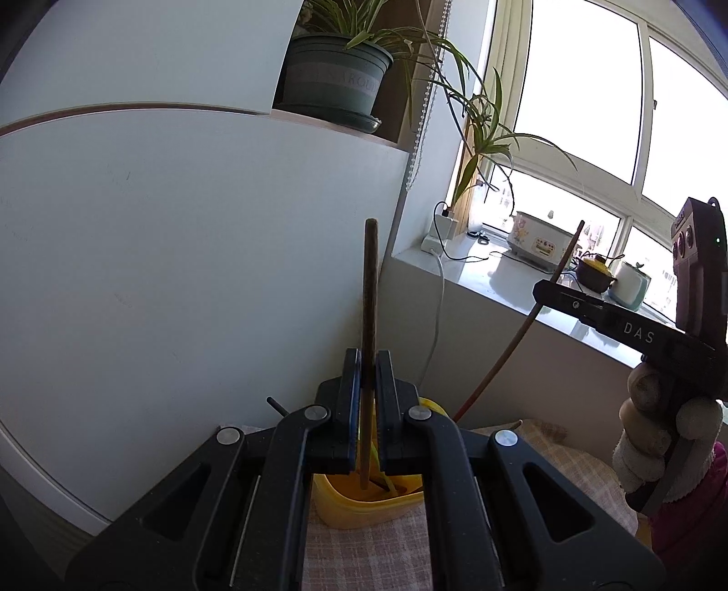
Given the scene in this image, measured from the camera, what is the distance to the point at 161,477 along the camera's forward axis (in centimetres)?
22.0

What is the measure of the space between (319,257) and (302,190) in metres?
0.101

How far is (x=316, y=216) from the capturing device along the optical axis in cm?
31.6

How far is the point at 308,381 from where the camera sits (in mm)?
472

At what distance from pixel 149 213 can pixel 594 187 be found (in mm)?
1288

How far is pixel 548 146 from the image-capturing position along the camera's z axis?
838mm

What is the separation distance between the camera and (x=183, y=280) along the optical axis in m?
0.197

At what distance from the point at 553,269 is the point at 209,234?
942mm

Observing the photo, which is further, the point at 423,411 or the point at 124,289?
the point at 124,289

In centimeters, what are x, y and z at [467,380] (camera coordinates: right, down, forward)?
(20.6, 18.5, 51.0)

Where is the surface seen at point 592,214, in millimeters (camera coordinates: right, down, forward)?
(944, -301, 846)

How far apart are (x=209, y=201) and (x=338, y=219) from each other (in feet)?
0.622

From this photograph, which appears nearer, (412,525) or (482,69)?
(412,525)

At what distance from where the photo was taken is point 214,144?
169 millimetres

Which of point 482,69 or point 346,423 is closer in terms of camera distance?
point 346,423

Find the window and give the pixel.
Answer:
(587, 87)

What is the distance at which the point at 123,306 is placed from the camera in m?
0.152

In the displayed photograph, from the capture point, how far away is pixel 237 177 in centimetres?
20.3
